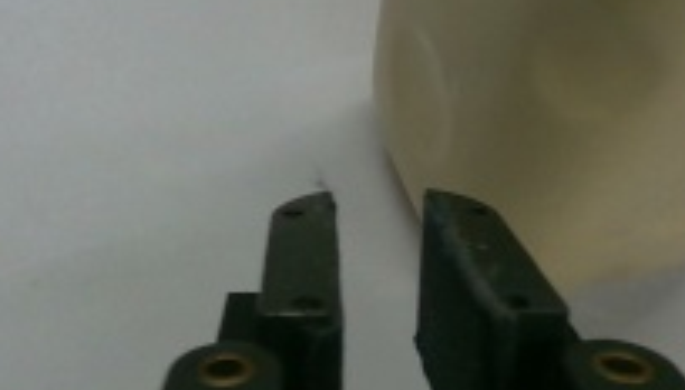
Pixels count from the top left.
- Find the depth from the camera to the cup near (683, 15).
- 4.1 inches
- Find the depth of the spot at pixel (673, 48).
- 4.3 inches
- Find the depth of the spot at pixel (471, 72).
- 5.6 inches
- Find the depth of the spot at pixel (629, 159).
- 5.3 inches
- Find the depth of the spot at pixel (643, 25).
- 4.2 inches
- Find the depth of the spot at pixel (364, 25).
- 9.5 inches
